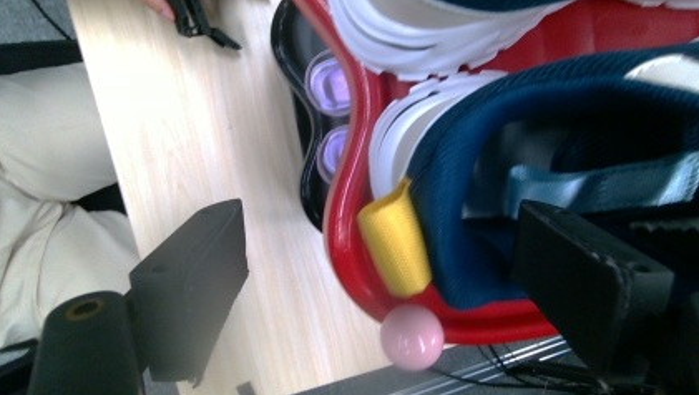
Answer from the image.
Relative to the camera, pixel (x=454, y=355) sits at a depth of 1.329 m.
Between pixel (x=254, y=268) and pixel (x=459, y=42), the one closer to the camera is pixel (x=459, y=42).
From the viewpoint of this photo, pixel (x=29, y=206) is 0.525 m away.
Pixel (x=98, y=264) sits 0.534 m from the camera.
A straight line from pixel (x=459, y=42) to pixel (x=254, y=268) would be 0.430 m long.
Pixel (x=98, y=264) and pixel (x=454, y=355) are 1.202 m apart.
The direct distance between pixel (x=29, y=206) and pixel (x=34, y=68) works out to 0.221 m.
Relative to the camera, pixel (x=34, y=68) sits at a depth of 0.562 m.
